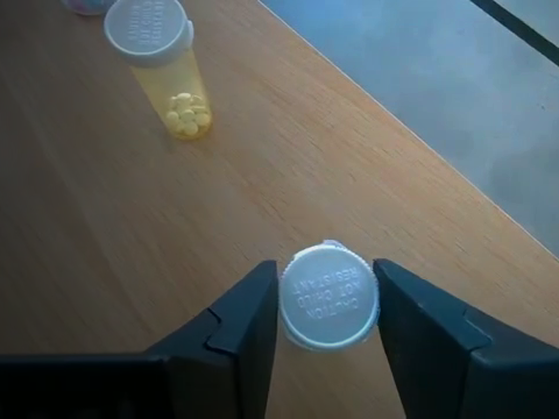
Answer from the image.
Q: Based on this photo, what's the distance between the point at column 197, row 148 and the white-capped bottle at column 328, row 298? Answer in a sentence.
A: The distance from the point at column 197, row 148 to the white-capped bottle at column 328, row 298 is 11.3 centimeters.
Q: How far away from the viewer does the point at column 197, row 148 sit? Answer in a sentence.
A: The distance between the lens and the point at column 197, row 148 is 18.2 centimeters.
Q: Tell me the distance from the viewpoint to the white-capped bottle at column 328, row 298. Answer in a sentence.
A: The white-capped bottle at column 328, row 298 appears at a camera distance of 9.6 centimeters.
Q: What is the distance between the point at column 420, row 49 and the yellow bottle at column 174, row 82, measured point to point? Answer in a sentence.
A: Taking depth into account, the point at column 420, row 49 and the yellow bottle at column 174, row 82 are 150.1 centimeters apart.
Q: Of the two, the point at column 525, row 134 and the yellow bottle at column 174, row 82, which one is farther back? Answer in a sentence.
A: Of the point at column 525, row 134 and the yellow bottle at column 174, row 82, the one sitting further away is the point at column 525, row 134.
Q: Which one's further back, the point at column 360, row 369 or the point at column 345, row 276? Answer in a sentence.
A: Looking at the point at column 360, row 369 and the point at column 345, row 276, the one further back is the point at column 360, row 369.
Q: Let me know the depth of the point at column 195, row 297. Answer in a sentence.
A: As far as I can tell, the point at column 195, row 297 is 16.1 centimeters from the camera.
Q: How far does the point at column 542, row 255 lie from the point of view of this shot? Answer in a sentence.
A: Relative to the camera, the point at column 542, row 255 sits at a depth of 16.9 centimeters.
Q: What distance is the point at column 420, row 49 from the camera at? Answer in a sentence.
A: The distance from the camera to the point at column 420, row 49 is 141.1 centimeters.
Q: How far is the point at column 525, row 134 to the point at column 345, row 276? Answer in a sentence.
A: In the real scene, the point at column 525, row 134 and the point at column 345, row 276 are separated by 151.4 centimeters, point to point.
